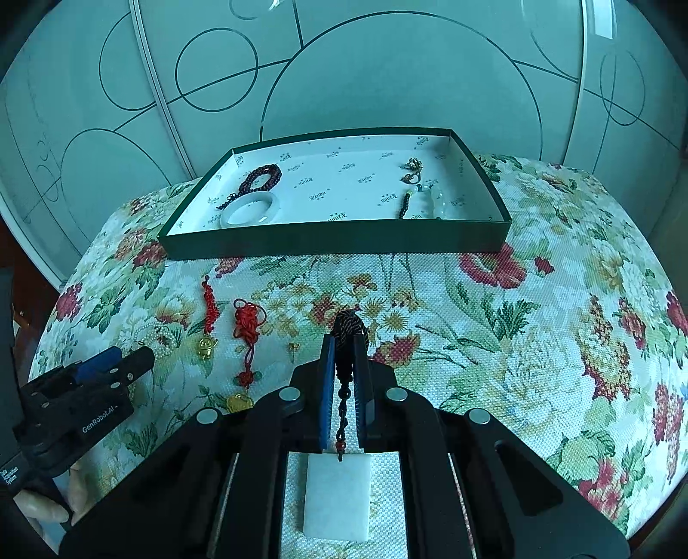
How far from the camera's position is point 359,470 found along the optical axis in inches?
4.60

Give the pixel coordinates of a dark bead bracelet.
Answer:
(262,176)

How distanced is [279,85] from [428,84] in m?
0.22

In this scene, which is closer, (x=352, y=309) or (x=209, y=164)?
(x=352, y=309)

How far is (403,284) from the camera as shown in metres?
0.20

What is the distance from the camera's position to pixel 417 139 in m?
0.32

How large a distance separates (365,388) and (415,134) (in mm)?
345

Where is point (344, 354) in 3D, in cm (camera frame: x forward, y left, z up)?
(12.3, 0.0, -3.7)

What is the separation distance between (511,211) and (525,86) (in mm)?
255

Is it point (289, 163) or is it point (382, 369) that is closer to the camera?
point (382, 369)

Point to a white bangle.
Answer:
(252, 209)

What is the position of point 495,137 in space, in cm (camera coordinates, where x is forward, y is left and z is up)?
(34.3, -25.0, 23.2)

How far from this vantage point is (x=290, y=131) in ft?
1.22

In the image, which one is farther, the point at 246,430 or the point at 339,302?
the point at 339,302

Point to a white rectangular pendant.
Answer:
[338, 495]

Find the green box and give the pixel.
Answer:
[336,241]

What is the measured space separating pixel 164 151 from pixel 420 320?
52.7 centimetres

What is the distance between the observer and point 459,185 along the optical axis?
0.886ft

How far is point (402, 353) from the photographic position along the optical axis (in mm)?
160

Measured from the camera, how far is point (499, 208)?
197mm

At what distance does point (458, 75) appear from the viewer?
0.28m
